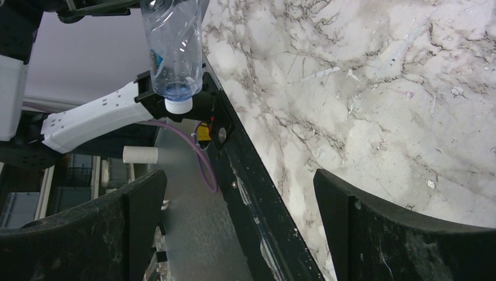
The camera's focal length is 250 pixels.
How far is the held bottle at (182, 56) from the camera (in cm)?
24.5
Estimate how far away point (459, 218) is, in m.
0.183
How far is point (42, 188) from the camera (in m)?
1.896
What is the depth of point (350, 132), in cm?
26.5
